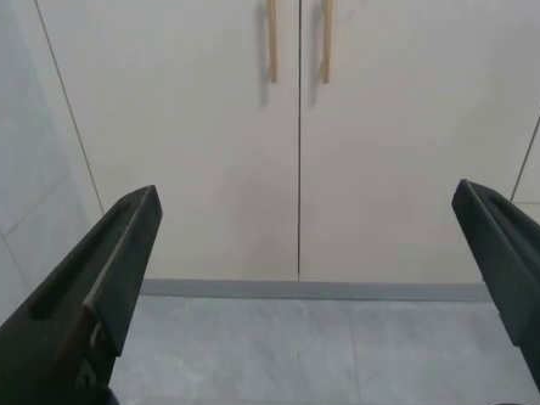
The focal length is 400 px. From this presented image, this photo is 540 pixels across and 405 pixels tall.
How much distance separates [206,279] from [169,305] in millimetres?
154

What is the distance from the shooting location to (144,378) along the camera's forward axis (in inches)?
33.59

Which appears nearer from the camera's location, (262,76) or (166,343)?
(262,76)

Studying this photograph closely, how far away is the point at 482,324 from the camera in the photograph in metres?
0.906

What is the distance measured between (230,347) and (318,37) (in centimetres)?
68.2

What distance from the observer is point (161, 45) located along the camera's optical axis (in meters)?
0.630

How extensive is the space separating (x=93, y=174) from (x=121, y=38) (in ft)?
0.906

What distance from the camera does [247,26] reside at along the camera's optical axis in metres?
0.602

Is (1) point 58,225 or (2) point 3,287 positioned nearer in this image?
(2) point 3,287

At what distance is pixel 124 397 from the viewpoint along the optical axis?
32.30 inches

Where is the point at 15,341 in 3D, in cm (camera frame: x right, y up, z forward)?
(-4.6, -2.5, 7.0)

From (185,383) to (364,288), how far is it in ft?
1.530

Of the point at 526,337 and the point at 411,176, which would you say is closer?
the point at 526,337

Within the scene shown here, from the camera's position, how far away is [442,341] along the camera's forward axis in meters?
0.882

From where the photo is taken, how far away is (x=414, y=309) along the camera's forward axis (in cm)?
94.9

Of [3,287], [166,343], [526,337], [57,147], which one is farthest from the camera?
[166,343]

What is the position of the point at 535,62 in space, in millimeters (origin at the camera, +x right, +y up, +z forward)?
(413, 218, 597)

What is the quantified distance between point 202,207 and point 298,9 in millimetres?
408

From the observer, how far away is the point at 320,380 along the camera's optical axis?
0.830 m

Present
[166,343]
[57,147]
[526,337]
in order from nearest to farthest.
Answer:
[526,337] → [57,147] → [166,343]

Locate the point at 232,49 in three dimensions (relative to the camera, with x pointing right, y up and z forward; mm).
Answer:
(-57, 240, 623)

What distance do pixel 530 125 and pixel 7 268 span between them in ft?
2.878

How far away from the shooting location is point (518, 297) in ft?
0.293
